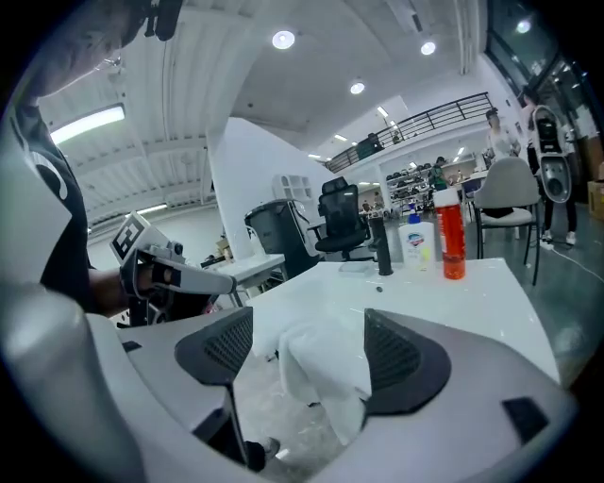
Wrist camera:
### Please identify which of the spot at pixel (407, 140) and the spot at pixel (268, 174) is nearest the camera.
The spot at pixel (268, 174), by the look of it.

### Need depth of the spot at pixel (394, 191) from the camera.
16.7 ft or so.

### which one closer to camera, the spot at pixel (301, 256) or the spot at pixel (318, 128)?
That's the spot at pixel (301, 256).

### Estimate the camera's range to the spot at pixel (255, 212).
It's 5.3 ft away.

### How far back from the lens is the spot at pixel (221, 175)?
Looks like 5.5 ft.

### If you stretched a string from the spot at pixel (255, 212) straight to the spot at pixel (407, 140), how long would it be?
It's about 19.9 ft.

